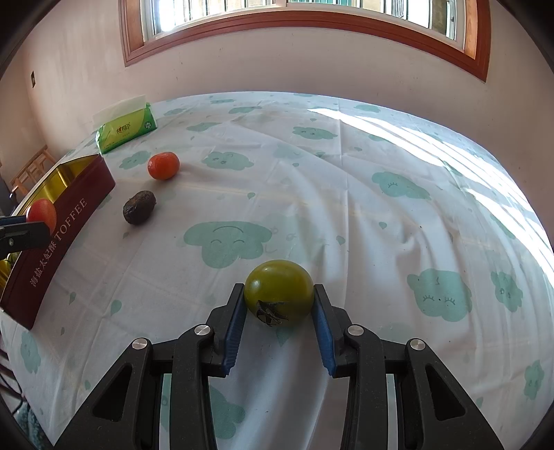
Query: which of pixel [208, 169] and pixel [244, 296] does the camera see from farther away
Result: pixel [208, 169]
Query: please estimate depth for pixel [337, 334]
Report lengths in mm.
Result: 76mm
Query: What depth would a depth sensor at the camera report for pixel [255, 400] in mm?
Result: 87mm
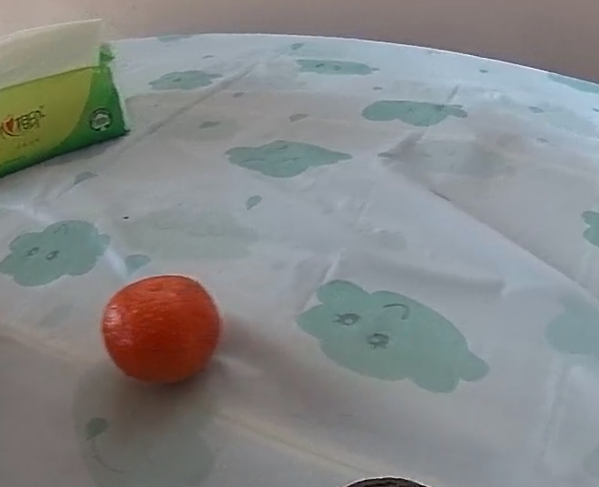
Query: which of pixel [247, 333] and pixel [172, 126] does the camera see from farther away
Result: pixel [172, 126]
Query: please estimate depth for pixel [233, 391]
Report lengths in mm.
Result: 168mm
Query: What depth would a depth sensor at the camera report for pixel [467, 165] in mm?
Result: 284mm
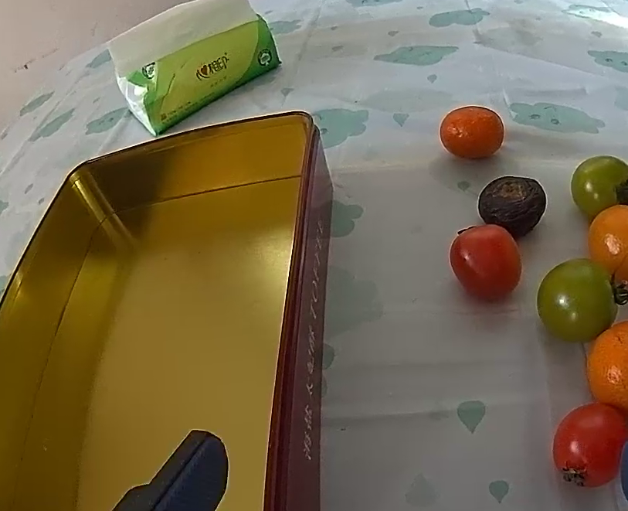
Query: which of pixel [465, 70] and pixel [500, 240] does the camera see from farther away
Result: pixel [465, 70]
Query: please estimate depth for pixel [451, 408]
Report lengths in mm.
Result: 181mm
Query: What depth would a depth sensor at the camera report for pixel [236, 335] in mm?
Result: 233mm
